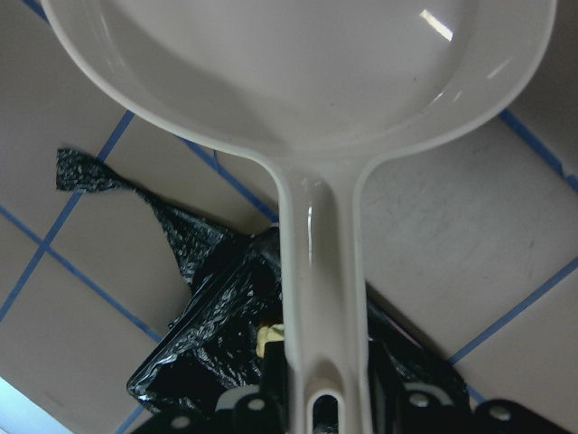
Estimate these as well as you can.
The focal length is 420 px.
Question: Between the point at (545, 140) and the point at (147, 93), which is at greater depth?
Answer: Out of the point at (545, 140) and the point at (147, 93), the one further from the camera is the point at (545, 140).

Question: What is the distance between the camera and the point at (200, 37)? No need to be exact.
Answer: Along the camera's viewing axis, the point at (200, 37) is 0.22 m out.

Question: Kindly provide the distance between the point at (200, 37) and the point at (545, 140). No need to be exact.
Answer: The direct distance between the point at (200, 37) and the point at (545, 140) works out to 0.35 m.

